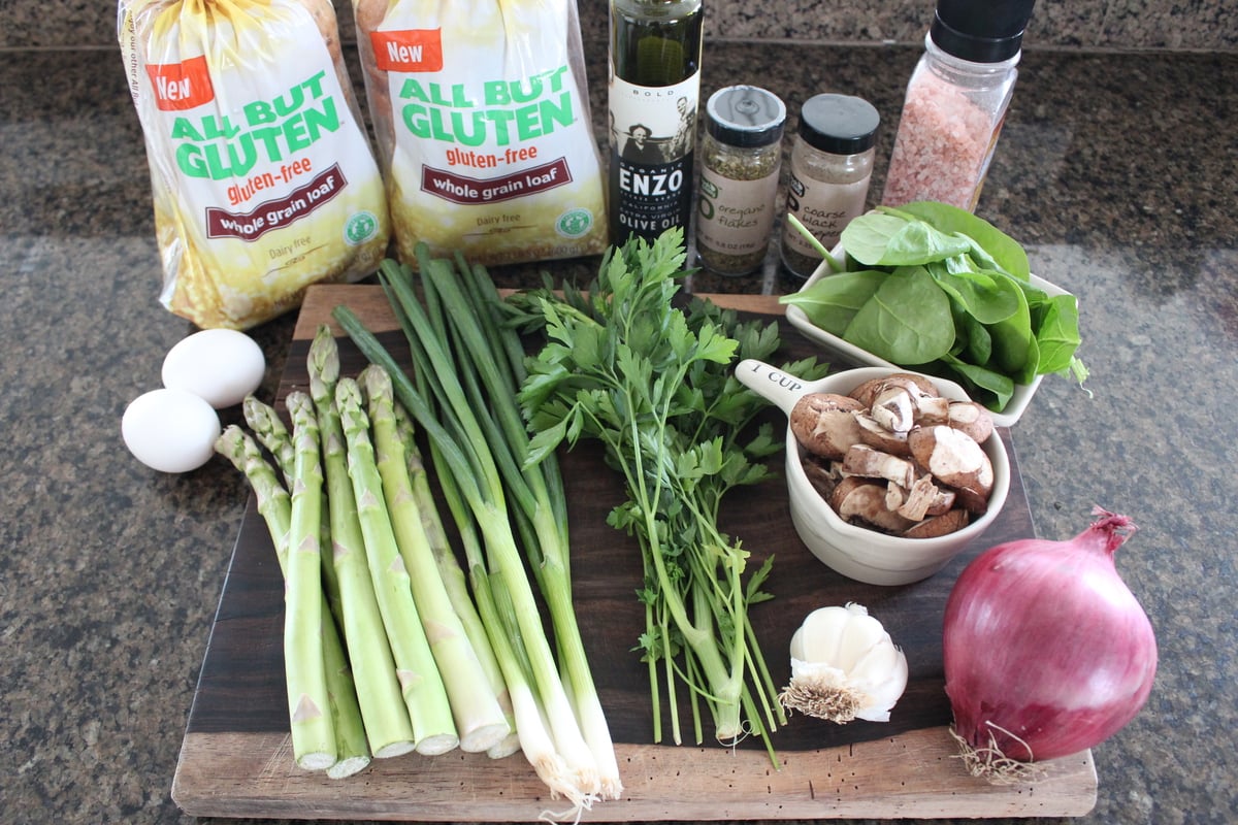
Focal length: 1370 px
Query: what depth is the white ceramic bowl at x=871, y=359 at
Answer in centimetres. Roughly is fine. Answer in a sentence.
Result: The picture puts the white ceramic bowl at x=871, y=359 at a depth of 64 centimetres.
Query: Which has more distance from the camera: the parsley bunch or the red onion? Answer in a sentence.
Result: Looking at the red onion and the parsley bunch, the one further back is the parsley bunch.
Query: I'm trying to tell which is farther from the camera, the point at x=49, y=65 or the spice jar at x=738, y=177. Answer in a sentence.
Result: Comparing the spice jar at x=738, y=177 and the point at x=49, y=65, the more distant object is the point at x=49, y=65.
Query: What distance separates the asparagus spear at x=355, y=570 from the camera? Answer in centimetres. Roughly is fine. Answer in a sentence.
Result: The asparagus spear at x=355, y=570 appears at a camera distance of 60 centimetres.
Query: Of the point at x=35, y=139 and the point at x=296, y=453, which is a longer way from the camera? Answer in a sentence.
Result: From the camera's viewpoint, the farther of the point at x=35, y=139 and the point at x=296, y=453 is the point at x=35, y=139.
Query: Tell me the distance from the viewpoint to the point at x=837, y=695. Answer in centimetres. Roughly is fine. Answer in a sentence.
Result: The z-distance from the camera to the point at x=837, y=695 is 56 centimetres.
